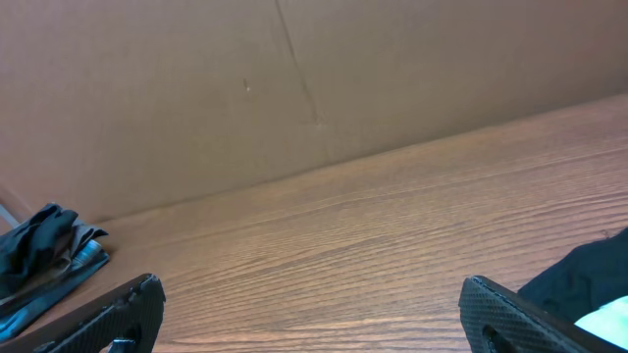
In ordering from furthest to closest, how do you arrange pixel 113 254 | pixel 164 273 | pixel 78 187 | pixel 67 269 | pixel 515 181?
1. pixel 78 187
2. pixel 113 254
3. pixel 67 269
4. pixel 164 273
5. pixel 515 181

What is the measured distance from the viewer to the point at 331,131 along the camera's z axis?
0.61 metres

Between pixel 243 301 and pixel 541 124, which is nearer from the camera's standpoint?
pixel 243 301

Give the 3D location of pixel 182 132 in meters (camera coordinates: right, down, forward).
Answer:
(-0.261, -0.086, 0.643)

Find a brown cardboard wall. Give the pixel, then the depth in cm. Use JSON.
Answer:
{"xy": [293, 79], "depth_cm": 56.5}

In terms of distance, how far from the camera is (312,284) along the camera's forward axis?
0.37 metres

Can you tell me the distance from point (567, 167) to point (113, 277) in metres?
0.70

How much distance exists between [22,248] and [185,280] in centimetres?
25.6

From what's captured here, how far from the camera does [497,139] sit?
51.9 cm

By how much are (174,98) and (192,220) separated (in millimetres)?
240

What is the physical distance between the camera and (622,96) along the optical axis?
1.659 ft

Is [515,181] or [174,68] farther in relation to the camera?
[174,68]

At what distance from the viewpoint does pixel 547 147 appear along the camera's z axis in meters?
0.45

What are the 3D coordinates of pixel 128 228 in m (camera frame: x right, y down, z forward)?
(-0.412, 0.121, 0.711)

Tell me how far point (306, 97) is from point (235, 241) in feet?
0.92

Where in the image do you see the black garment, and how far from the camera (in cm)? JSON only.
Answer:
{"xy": [579, 279], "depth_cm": 25.2}

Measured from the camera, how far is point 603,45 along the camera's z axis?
0.50m

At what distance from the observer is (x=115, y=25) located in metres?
0.54

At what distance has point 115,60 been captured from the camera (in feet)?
1.90
